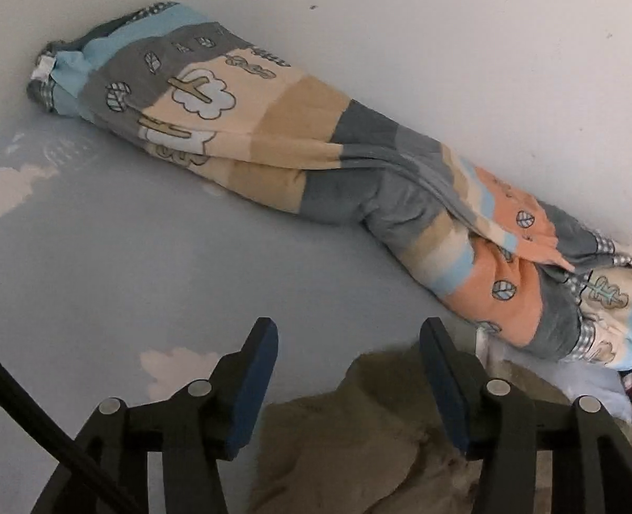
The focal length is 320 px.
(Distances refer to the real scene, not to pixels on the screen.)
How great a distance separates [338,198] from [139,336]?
12.54 inches

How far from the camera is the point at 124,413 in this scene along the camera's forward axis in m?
0.068

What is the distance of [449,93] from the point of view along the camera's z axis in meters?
0.721

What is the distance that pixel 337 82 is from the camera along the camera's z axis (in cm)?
79.2

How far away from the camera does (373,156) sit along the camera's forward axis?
44.4 centimetres

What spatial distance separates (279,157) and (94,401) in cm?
37.7

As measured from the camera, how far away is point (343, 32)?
706 mm

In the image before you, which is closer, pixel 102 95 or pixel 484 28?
pixel 102 95

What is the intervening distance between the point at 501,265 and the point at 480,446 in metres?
0.483

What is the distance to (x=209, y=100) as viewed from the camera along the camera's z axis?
1.503ft

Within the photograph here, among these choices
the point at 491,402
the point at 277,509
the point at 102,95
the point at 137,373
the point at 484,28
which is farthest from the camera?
the point at 484,28

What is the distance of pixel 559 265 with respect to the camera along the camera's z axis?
1.672 ft

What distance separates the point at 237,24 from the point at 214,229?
72.0 cm

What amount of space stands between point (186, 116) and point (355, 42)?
1.762 ft

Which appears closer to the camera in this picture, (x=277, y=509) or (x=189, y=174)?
(x=277, y=509)

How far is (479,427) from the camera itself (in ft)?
0.214

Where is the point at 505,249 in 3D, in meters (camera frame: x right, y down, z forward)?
(0.320, -0.009, 0.484)

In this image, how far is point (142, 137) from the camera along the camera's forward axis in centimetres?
42.5

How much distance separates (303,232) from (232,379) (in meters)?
0.408

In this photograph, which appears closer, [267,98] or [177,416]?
[177,416]

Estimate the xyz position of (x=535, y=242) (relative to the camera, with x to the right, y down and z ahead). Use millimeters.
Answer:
(413, -24, 512)

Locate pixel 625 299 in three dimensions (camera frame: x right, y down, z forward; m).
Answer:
(0.673, 0.107, 0.463)

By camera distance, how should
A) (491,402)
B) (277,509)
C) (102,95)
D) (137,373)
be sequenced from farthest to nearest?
(102,95) → (137,373) → (277,509) → (491,402)
